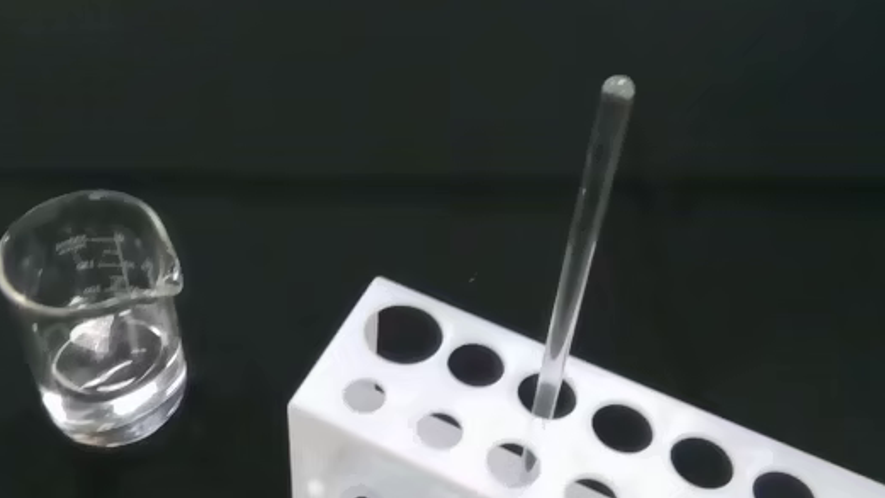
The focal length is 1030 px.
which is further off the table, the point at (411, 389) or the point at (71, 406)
point at (411, 389)
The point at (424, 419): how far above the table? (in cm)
8.2
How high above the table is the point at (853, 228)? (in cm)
0.0
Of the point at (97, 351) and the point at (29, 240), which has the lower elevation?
point at (97, 351)
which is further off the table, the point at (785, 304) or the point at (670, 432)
point at (670, 432)
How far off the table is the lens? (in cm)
40.9
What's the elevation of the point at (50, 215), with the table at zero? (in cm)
9.1
